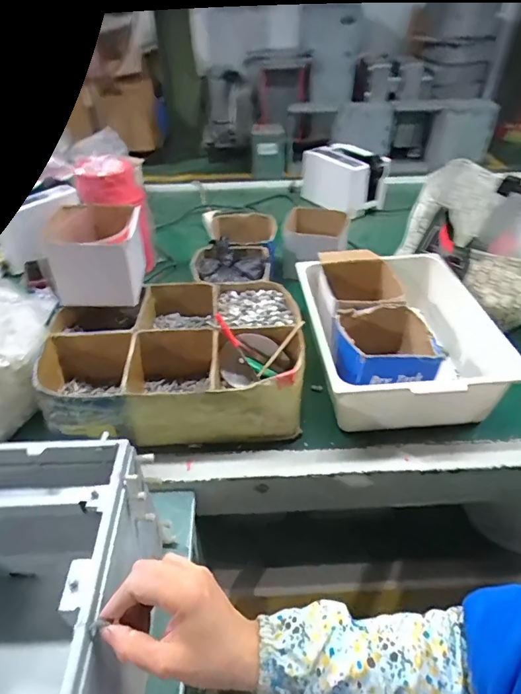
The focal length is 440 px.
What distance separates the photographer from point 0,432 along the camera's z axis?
66.7cm

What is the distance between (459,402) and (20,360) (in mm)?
635

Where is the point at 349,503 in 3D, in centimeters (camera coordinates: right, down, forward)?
(13.9, 24.4, 69.2)

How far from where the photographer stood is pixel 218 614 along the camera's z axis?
0.32 metres

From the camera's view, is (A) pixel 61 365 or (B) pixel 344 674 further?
(A) pixel 61 365

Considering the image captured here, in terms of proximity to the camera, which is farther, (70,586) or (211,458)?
(211,458)

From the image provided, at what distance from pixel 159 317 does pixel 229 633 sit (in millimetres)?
608

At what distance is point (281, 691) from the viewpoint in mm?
315

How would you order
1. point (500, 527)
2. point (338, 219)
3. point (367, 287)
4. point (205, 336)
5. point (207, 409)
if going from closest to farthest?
point (207, 409)
point (205, 336)
point (367, 287)
point (338, 219)
point (500, 527)

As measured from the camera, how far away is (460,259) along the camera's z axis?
2.675 feet

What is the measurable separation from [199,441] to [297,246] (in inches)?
19.90

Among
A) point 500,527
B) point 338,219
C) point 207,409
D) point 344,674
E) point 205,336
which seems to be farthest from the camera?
point 500,527

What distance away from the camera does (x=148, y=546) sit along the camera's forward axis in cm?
50.6

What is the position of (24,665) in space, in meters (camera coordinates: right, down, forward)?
(-0.254, 0.344, 0.479)

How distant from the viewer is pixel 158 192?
1.45 meters

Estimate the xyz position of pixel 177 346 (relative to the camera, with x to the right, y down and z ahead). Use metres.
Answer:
(-0.134, -0.001, 0.716)

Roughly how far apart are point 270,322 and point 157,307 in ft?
0.76

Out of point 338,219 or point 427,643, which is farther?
point 338,219

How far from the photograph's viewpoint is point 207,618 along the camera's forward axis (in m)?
0.31

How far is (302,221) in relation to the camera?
107.5 centimetres

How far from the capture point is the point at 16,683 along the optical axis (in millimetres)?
467

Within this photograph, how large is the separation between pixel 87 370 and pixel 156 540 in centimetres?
32.3

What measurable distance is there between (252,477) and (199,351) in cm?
21.5
